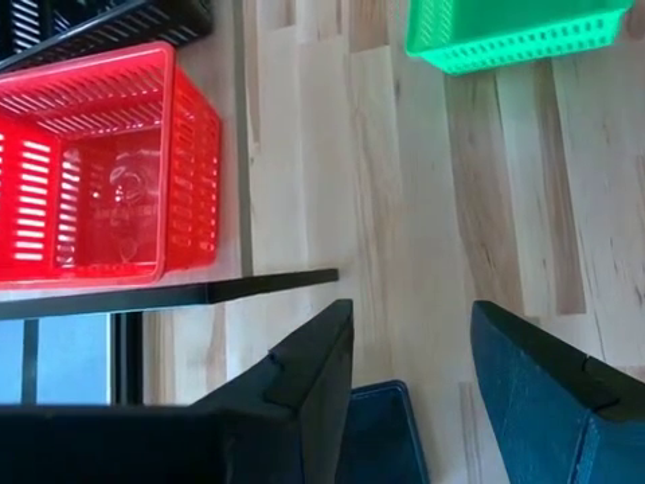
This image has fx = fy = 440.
Would moving the gripper 800 mm in its pointing direction leave it still before the green basket located at (450, 26)?
no
how far do I still have to push forward to be even with the black basket located at (86, 27)
Reply in plain English.
Roughly 178 mm ahead of the tips.
Compute the distance from the fingertips to the red basket located at (83, 148). Reply in plain English.
Around 279 mm to the red basket located at (83, 148).
Where's the green basket located at (450, 26) relative to the claw, left or right? Reply in plain English.
It's right for the green basket located at (450, 26).
What direction, left or right, puts the gripper in line with the black basket located at (86, 27)? Reply in plain English.
That's left.
